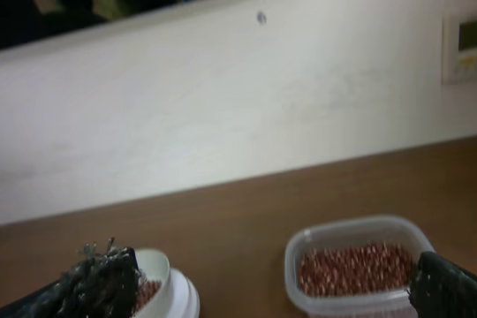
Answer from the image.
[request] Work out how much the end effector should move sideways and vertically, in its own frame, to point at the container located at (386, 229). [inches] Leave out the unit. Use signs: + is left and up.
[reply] (-5.2, -6.2)
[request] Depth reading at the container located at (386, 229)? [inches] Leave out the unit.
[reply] 14.1
